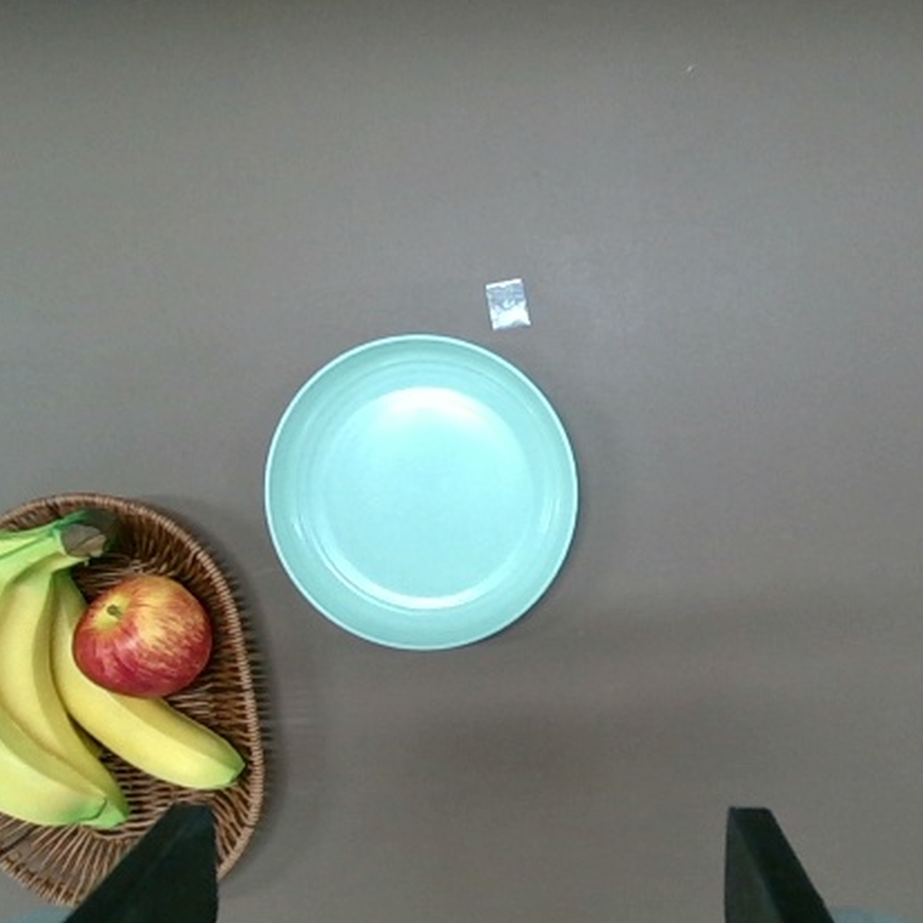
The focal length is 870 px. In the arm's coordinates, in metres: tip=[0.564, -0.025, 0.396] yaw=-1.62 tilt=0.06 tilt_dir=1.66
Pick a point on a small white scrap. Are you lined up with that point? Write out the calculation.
Small white scrap: at (504, 297)
Where the gripper would land: (547, 537)
Offset right in the picture ≈ -0.025 m
Offset up in the picture ≈ 0.153 m
Picture right, in the arm's axes = (cos(yaw), sin(yaw)) = (cos(-1.62), sin(-1.62)) = (-0.049, -0.999)
Picture up, in the arm's axes = (-sin(yaw), cos(yaw)) = (0.999, -0.049)
Move = offset right × picture right + offset up × picture up = -0.025 × (-0.049, -0.999) + 0.153 × (0.999, -0.049) = (0.154, 0.017) m
Target = tip + move = (0.564, -0.025) + (0.154, 0.017) = (0.718, -0.008) m
Length of the move = √(0.154² + 0.017²) = 0.155 m
Lined up (within 0.02 m)? 0.155 ≥ 0.02, so no
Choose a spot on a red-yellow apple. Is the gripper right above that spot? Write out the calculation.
Red-yellow apple: at (143, 643)
Where the gripper would land: (547, 537)
Offset right in the picture ≈ -0.239 m
Offset up in the picture ≈ -0.053 m
Picture right, in the arm's axes = (cos(yaw), sin(yaw)) = (cos(-1.62), sin(-1.62)) = (-0.049, -0.999)
Picture up, in the arm's axes = (-sin(yaw), cos(yaw)) = (0.999, -0.049)
Move = offset right × picture right + offset up × picture up = -0.239 × (-0.049, -0.999) + (-0.053) × (0.999, -0.049) = (-0.041, 0.241) m
Target = tip + move = (0.564, -0.025) + (-0.041, 0.241) = (0.523, 0.216) m
Length of the move = √((-0.041)² + 0.241²) = 0.244 m
Lined up (within 0.02 m)? 0.244 ≥ 0.02, so no
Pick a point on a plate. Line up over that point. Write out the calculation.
Plate: at (420, 475)
Where the gripper would land: (547, 537)
Offset right in the picture ≈ -0.081 m
Offset up in the picture ≈ 0.040 m
Picture right, in the arm's axes = (cos(yaw), sin(yaw)) = (cos(-1.62), sin(-1.62)) = (-0.049, -0.999)
Picture up, in the arm's axes = (-sin(yaw), cos(yaw)) = (0.999, -0.049)
Move = offset right × picture right + offset up × picture up = -0.081 × (-0.049, -0.999) + 0.040 × (0.999, -0.049) = (0.044, 0.079) m
Target = tip + move = (0.564, -0.025) + (0.044, 0.079) = (0.608, 0.054) m
Length of the move = √(0.044² + 0.079²) = 0.090 m
Lined up to begin with (within 0.02 m)? 0.090 ≥ 0.02, so no
